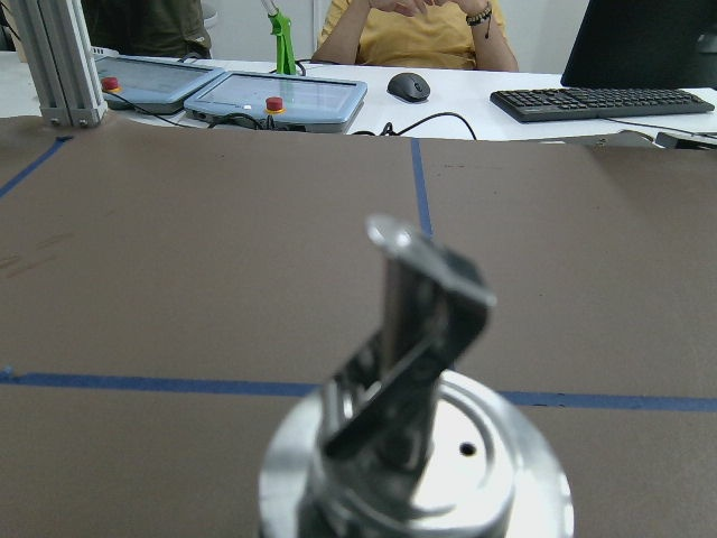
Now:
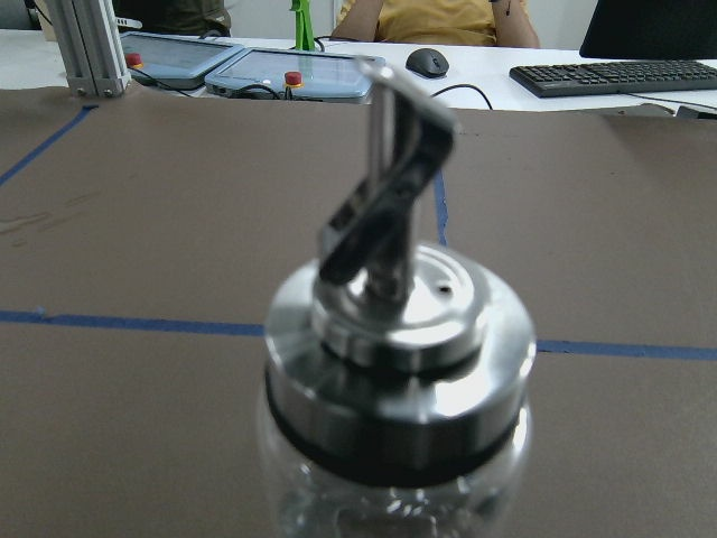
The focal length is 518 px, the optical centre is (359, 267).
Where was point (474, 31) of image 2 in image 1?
[454, 55]
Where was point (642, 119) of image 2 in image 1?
[624, 149]
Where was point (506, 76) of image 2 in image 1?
[488, 101]
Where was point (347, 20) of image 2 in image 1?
[328, 43]
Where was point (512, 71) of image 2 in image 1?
[493, 95]
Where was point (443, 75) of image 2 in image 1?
[424, 100]
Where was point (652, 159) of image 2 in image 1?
[637, 192]
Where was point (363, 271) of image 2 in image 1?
moved
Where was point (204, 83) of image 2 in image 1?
[183, 108]
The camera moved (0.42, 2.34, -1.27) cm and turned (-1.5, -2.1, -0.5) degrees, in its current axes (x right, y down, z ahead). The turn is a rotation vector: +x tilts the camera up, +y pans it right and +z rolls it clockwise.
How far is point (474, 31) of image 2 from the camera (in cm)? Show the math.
Match in image 1: (454, 55)
Lens distortion: small
With the camera's turn undone = (454, 55) rotated by (1.5, 2.1, 0.5) degrees = (477, 38)
Shift in y = 38 - 31 = 7 px, too small to triangulate
Estimated depth: about 138.1 cm
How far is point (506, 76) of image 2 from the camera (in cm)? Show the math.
Match in image 1: (488, 101)
Lens distortion: small
With the camera's turn undone = (488, 101) rotated by (1.5, 2.1, 0.5) degrees = (511, 85)
Shift in y = 85 - 76 = 9 px, too small to triangulate
Estimated depth: about 105.8 cm
